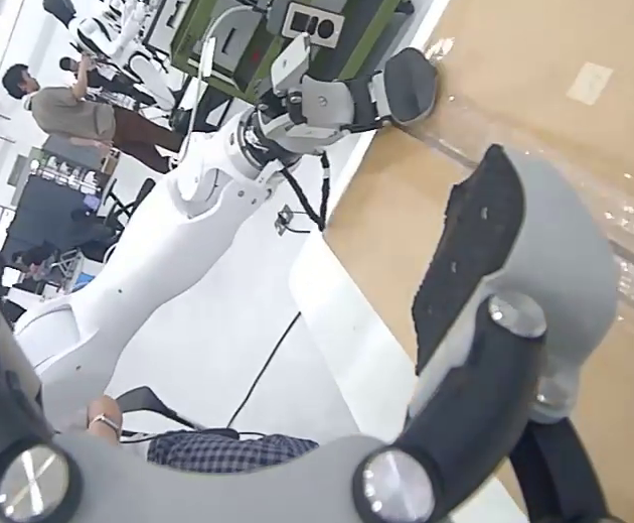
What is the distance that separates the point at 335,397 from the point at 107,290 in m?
1.135

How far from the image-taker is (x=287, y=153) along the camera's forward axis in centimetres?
41.4

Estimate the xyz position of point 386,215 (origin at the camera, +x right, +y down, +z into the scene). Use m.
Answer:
(0.051, -0.035, 0.382)

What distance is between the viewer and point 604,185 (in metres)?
0.248

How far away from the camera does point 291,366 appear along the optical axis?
179.7cm

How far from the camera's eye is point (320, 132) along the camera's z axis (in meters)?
0.392

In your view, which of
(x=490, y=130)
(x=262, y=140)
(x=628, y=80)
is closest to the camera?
(x=628, y=80)

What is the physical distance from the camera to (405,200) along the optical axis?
36.8 centimetres

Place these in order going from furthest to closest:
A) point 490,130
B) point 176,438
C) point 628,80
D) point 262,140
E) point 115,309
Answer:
point 176,438
point 115,309
point 262,140
point 490,130
point 628,80

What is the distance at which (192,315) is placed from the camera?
267.2 cm

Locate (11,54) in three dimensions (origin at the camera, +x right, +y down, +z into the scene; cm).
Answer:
(-359.9, -234.5, 483.7)

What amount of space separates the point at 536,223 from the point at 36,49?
6337mm

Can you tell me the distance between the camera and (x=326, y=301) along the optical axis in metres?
0.708

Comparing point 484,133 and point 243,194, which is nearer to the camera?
point 484,133

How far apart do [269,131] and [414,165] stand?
0.116 metres

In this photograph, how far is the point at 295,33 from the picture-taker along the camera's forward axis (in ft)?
1.336

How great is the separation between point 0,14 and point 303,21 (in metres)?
6.117

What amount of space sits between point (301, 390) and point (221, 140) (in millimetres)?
1365

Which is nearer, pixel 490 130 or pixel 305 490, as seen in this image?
pixel 305 490

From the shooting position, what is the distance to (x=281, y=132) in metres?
0.383

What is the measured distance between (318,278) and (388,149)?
36.7 centimetres

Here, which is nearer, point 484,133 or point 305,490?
point 305,490

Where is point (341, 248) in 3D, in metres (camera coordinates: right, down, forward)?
(0.017, -0.011, 0.424)
